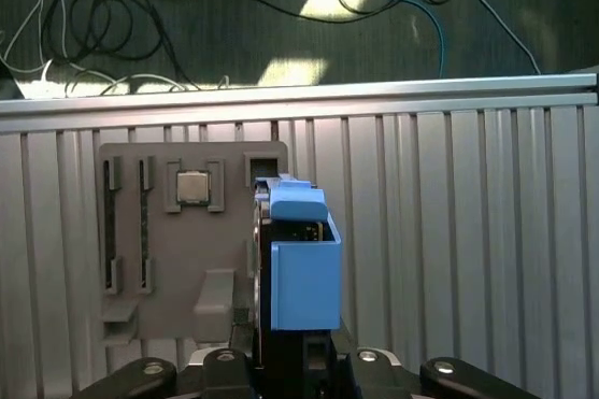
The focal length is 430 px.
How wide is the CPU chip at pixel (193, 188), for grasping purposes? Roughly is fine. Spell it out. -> thirty-four millimetres
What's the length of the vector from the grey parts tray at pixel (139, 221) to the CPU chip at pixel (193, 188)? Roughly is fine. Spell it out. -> sixty-five millimetres
